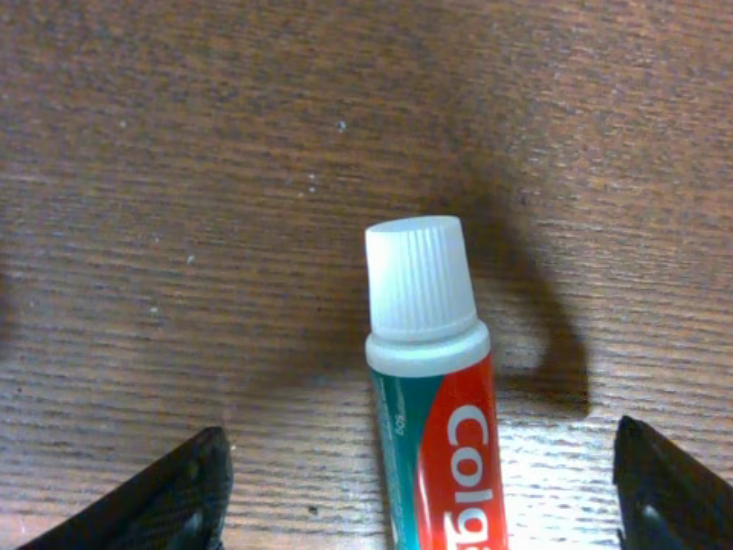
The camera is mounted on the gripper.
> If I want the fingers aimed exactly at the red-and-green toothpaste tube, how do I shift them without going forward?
Translate 4 mm to the right and 25 mm up.
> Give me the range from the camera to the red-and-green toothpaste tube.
I'd estimate 79 mm.
